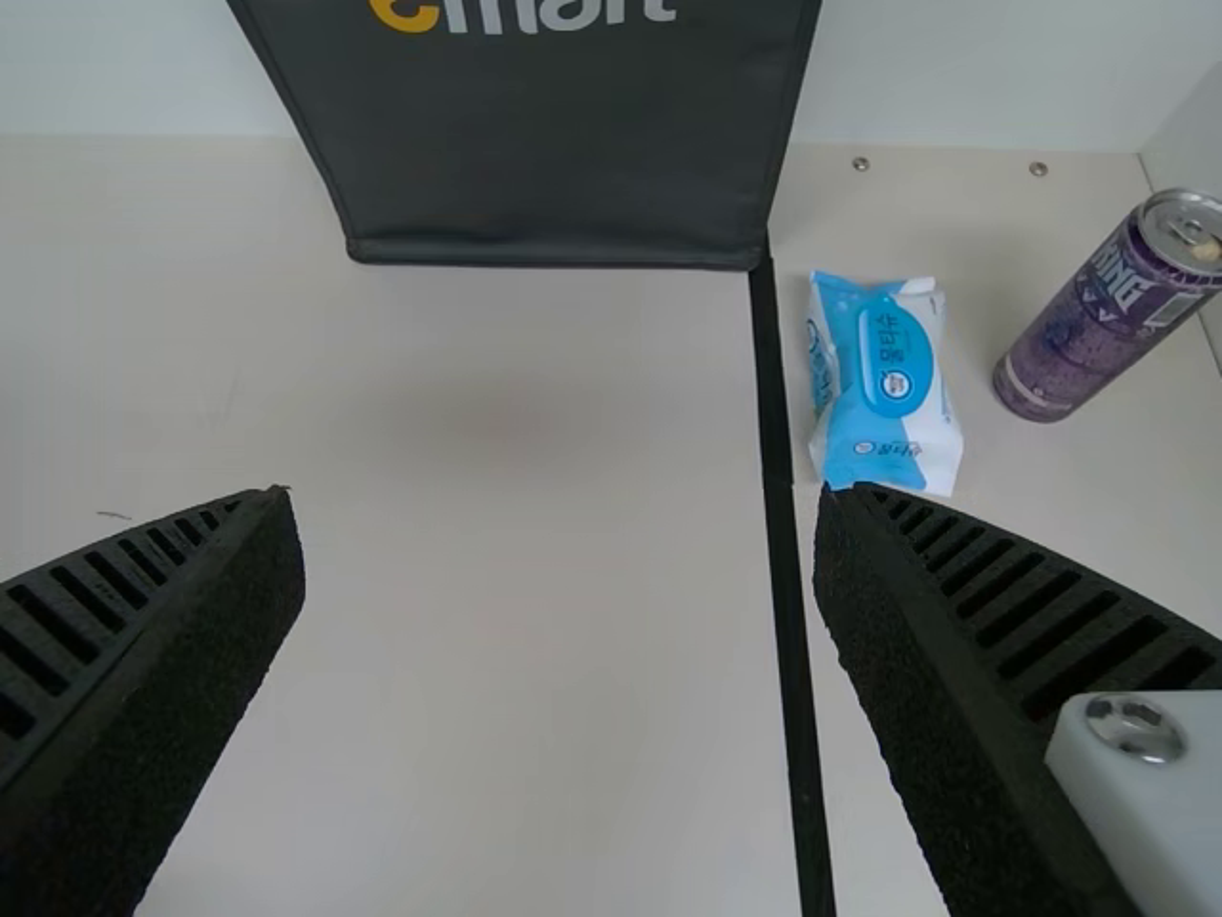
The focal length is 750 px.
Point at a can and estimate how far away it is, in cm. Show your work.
Location: (1156, 268)
Opposite edges: (1080, 267), (1153, 349)
Size in pixels = √((1153 - 1080)² + (349 - 267)²) = 110 px
Actual size ≈ 5.8 cm
Depth = focal length · actual size / size in pixels = 750 · 5.8 / 110 = 39.5 cm
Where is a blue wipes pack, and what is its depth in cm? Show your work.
Location: (888, 428)
Opposite edges: (813, 385), (945, 383)
Size in pixels = √((945 - 813)² + (385 - 383)²) = 132 px
Actual size ≈ 7.9 cm
Depth = focal length · actual size / size in pixels = 750 · 7.9 / 132 = 44.9 cm
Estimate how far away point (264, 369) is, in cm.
49.9
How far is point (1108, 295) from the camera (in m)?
0.391
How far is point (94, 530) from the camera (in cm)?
45.2
